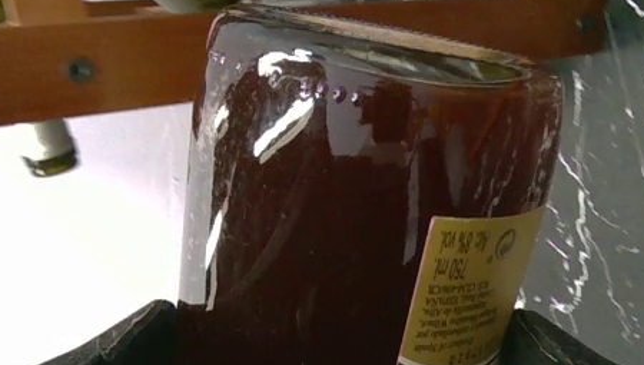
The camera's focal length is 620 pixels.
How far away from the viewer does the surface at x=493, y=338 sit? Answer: 4.5 inches
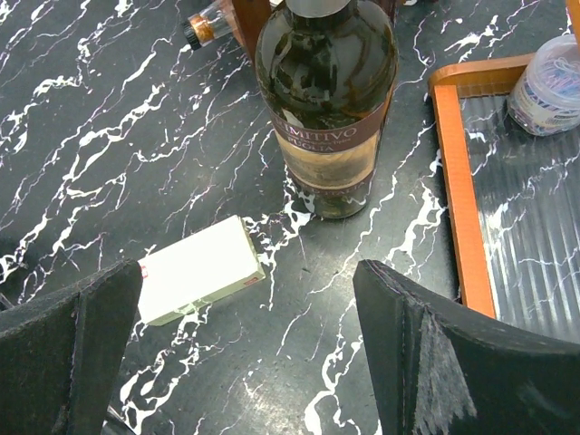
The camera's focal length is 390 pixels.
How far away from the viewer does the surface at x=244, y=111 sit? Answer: 16.3 inches
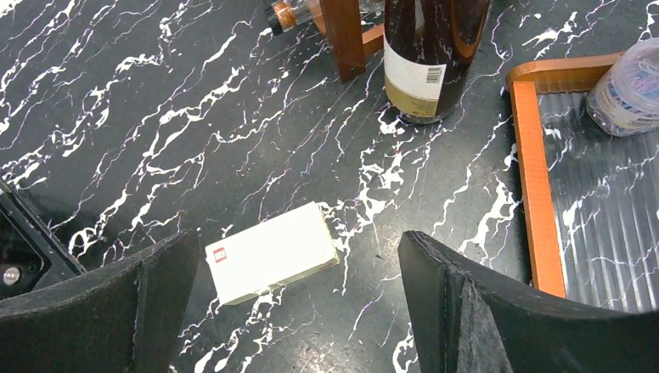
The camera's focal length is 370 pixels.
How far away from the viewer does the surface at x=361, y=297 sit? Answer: 13.2 inches
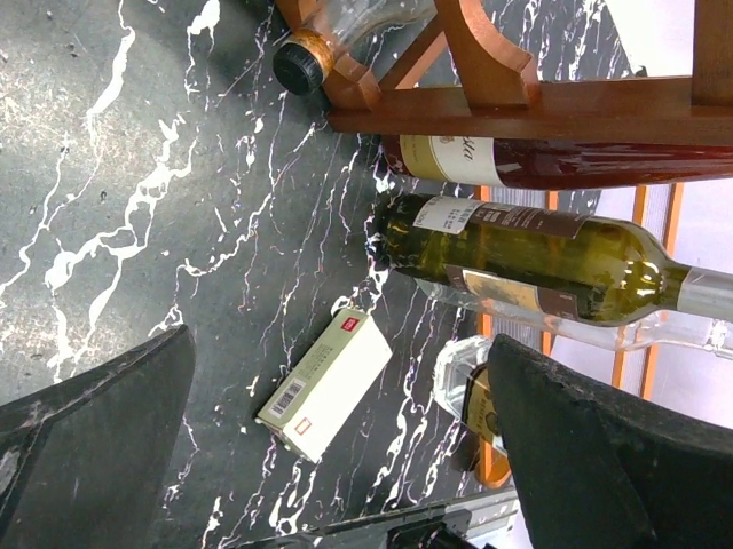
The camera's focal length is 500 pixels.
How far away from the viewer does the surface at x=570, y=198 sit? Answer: 29.0 inches
